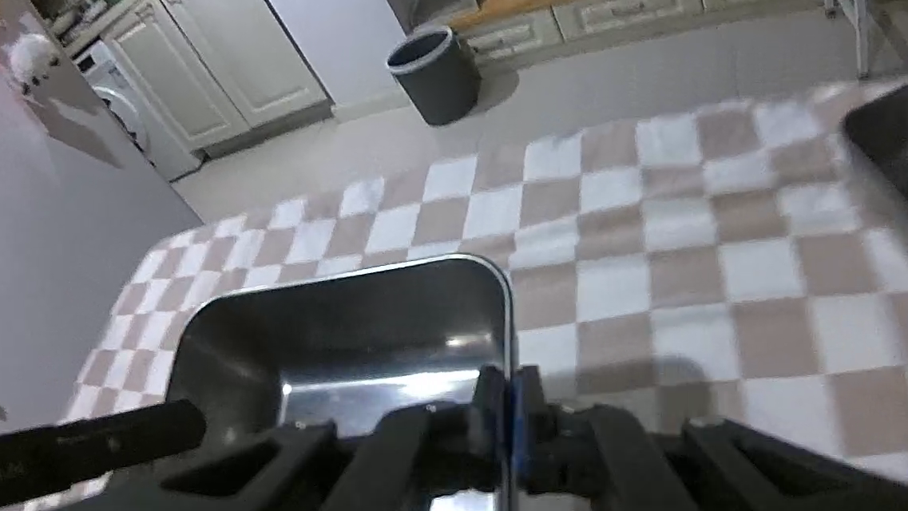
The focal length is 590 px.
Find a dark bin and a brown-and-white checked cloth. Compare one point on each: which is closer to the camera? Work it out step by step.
Dark bin: pixel (432, 67), depth: about 183.1 cm
Brown-and-white checked cloth: pixel (699, 261), depth: about 29.7 cm
Compare the depths: 29.7 < 183.1
Answer: brown-and-white checked cloth
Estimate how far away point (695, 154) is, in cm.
34.5
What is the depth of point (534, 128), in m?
1.778
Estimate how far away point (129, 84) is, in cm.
225.5
